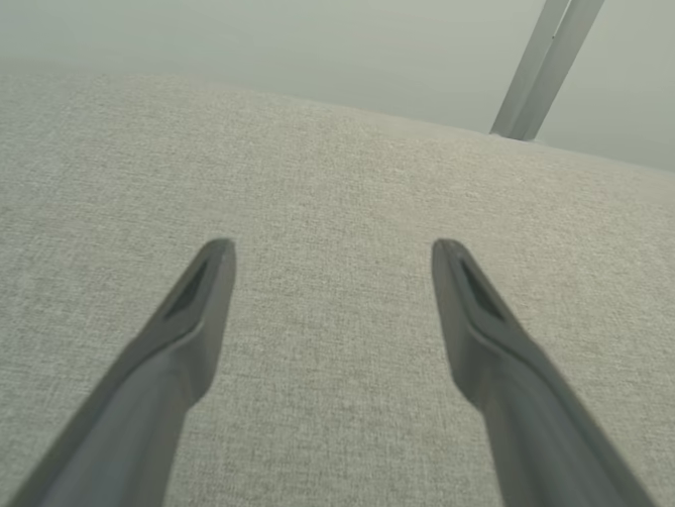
<question>depth of the point at x=466, y=2
Give it in centimeters.</question>
<answer>61.6</answer>
<question>depth of the point at x=271, y=487
Give it in centimeters.</question>
<answer>16.5</answer>
<question>depth of the point at x=313, y=372
Give it in centimeters.</question>
<answer>19.8</answer>
<question>depth of the point at x=41, y=242
Give it in centimeters.</question>
<answer>22.0</answer>
<question>depth of the point at x=107, y=443
Give it in centimeters.</question>
<answer>6.2</answer>
